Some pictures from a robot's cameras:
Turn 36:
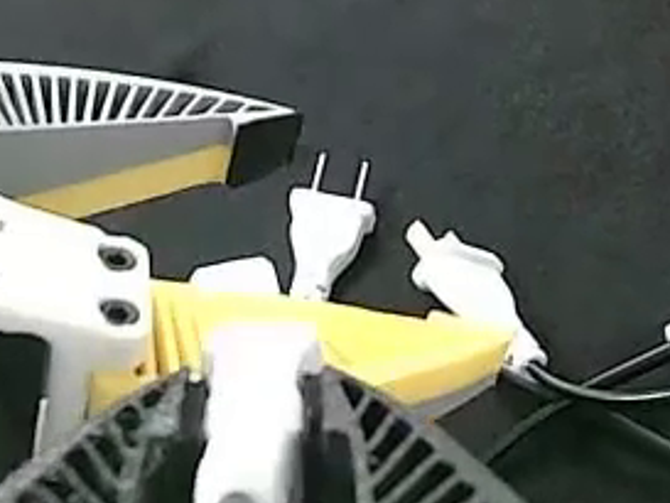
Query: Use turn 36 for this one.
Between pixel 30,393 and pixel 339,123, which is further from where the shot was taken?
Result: pixel 339,123
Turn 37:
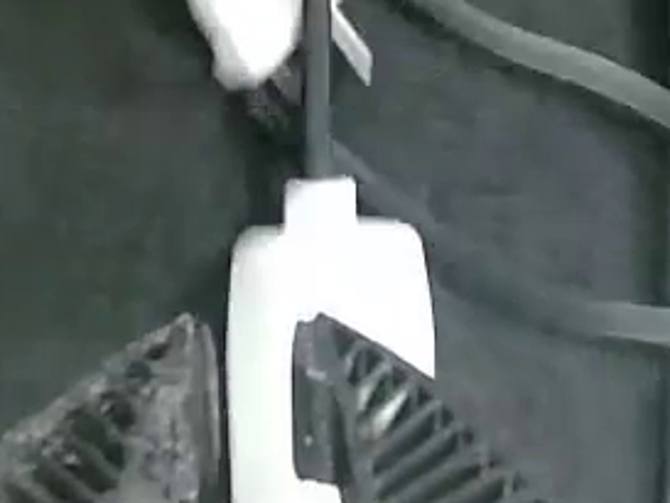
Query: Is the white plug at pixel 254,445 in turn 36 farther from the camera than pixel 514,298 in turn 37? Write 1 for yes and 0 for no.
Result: 0
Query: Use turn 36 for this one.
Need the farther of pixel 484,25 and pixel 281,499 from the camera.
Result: pixel 484,25
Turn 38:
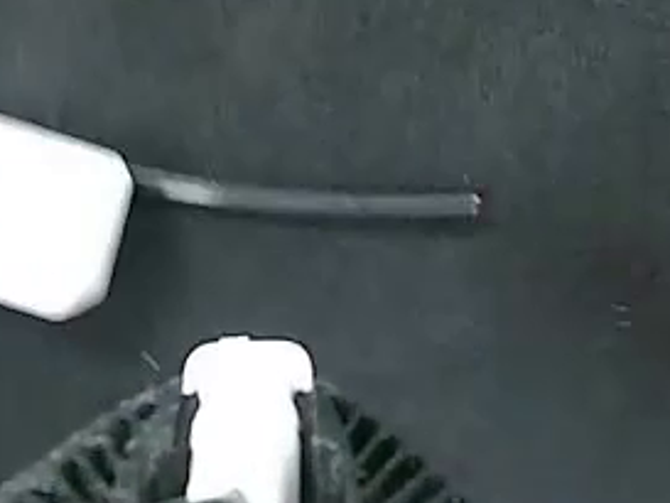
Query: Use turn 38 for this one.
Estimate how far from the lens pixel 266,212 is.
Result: 0.217 meters
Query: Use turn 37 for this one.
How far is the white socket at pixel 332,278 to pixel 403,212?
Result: 0.031 meters
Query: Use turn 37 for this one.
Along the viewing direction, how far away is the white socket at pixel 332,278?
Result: 0.174 meters
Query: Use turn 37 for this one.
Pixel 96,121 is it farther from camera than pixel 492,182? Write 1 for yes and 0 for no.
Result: 0
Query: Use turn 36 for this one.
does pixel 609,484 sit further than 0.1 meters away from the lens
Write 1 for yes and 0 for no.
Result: 1
